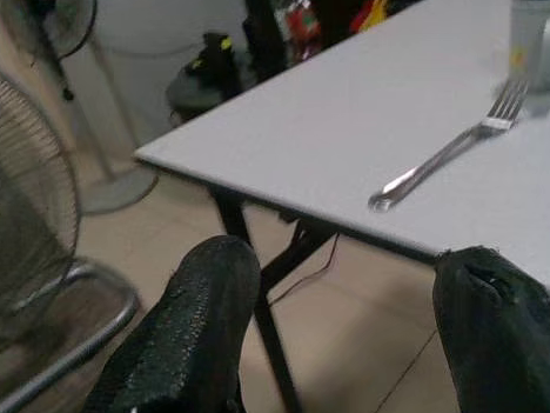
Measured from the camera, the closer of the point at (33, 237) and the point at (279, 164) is the point at (279, 164).
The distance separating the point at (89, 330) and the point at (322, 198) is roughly 19.8 inches.
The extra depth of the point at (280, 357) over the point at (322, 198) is 13.5 inches.
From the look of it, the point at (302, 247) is 26.8 inches from the camera.
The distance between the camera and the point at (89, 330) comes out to 28.6 inches.
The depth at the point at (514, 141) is 15.0 inches.
